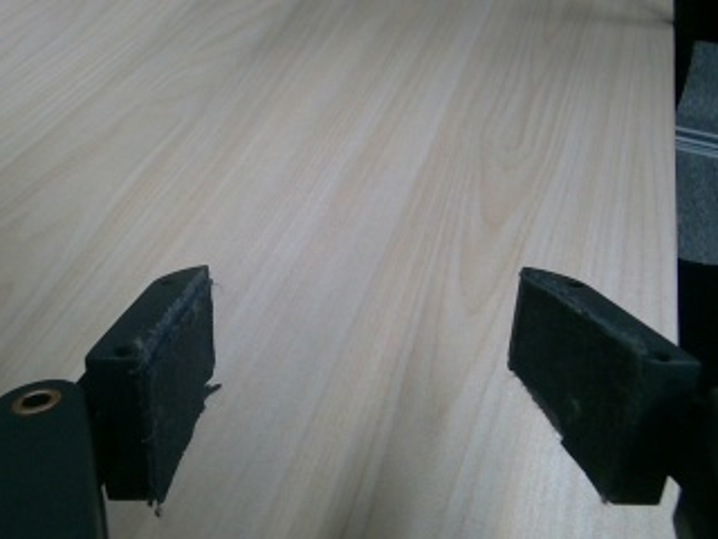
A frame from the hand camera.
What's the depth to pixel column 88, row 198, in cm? 20.9 cm
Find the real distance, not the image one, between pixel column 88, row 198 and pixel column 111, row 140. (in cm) 4.1 cm
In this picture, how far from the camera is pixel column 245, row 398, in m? 0.158 m
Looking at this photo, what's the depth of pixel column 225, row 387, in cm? 16.0 cm
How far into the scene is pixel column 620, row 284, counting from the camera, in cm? 19.1 cm
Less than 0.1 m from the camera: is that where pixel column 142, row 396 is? Yes
